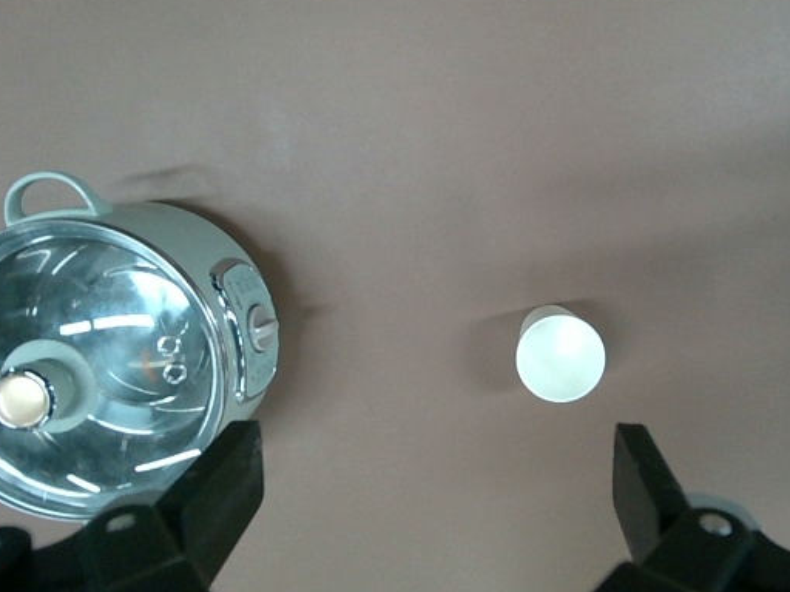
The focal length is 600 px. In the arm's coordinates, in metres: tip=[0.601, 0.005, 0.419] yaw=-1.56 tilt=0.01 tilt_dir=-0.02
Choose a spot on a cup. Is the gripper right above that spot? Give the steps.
Cup: at (560, 355)
Going straight down, the gripper lands at: (465, 261)
Error right in the image ≈ 0.081 m
Error up in the image ≈ -0.072 m
Image right, in the arm's axes = (cos(yaw), sin(yaw)) = (cos(-1.56), sin(-1.56)) = (0.011, -1.000)
Image up, in the arm's axes = (-sin(yaw), cos(yaw)) = (1.000, 0.011)
Move = error right × image right + error up × image up = 0.081 × (0.011, -1.000) + (-0.072) × (1.000, 0.011) = (-0.071, -0.082) m
Target = tip + move = (0.601, 0.005) + (-0.071, -0.082) = (0.530, -0.077) m
Distance to move = √((-0.071)² + (-0.082)²) = 0.108 m
Lined up (within 0.02 m)? 0.108 ≥ 0.02, so no
